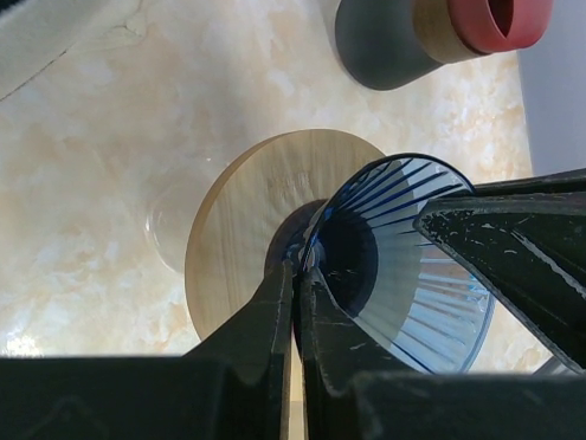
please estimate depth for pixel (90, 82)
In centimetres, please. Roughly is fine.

28 cm

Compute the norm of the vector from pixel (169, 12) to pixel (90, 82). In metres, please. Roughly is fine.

0.07 m

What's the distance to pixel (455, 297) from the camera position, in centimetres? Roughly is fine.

19 cm

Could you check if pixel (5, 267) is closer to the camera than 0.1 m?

No

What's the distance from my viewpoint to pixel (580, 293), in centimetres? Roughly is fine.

16 cm

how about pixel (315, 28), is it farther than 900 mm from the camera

No

